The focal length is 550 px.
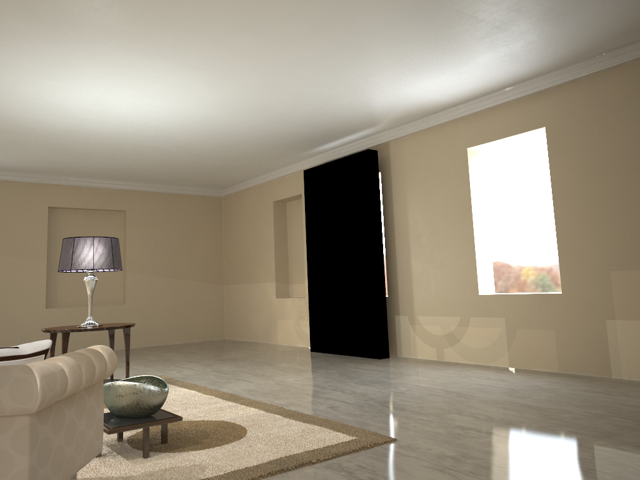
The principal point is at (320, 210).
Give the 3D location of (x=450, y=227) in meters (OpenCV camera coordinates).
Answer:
(1.23, 0.16, 5.20)

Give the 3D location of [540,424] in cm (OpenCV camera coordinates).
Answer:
(112, 108, 280)

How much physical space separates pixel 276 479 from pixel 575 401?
2.03 m

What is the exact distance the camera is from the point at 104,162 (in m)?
6.81

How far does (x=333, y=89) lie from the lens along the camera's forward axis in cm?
463

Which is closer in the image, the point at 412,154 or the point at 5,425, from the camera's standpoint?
the point at 5,425

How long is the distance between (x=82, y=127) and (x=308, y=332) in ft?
11.6

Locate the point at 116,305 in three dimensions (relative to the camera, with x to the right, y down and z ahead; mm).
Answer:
(-2829, 1321, 7696)

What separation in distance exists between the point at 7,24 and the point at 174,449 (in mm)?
2636

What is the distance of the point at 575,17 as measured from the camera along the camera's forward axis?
352cm

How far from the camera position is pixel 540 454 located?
2.32 metres

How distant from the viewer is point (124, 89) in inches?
174

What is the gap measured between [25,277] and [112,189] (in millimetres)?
1626

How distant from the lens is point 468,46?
12.8 feet

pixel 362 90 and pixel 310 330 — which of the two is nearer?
pixel 362 90

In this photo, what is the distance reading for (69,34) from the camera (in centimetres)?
347

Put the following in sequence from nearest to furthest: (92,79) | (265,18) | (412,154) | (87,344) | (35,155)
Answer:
(265,18) → (92,79) → (412,154) → (35,155) → (87,344)

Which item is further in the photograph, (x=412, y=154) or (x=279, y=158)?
(x=279, y=158)

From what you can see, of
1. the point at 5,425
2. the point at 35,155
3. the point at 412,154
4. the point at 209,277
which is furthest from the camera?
the point at 209,277

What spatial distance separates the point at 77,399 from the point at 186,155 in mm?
5031

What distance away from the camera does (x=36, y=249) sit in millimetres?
7183

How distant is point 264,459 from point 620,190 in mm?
3145

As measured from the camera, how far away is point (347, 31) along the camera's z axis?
359 centimetres
